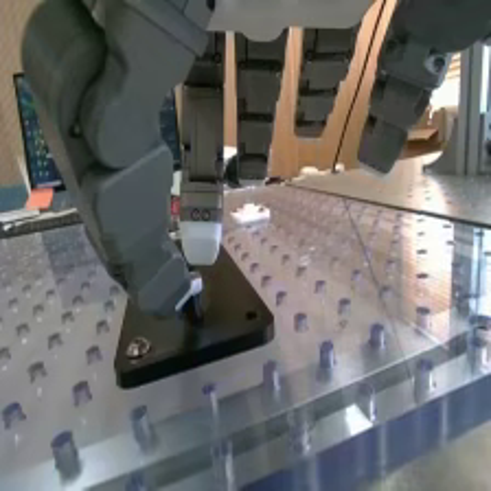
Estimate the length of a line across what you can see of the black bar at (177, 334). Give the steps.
Actual span ≈ 7.2 cm
Edge pixels: (118, 370), (253, 290)
Apparent span = √((253 − 118)² + (370 − 290)²) = 157 px
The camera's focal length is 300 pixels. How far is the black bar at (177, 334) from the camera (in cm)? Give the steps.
Distance = focal length × actual span / apparent span = 300 × 7.2 / 157 = 13.8 cm
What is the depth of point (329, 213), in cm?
31.8
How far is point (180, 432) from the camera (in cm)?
9.7
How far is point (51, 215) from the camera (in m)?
1.128
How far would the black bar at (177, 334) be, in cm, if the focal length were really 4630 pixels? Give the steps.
Distance = focal length × actual span / apparent span = 4630 × 7.2 / 157 = 212.3 cm
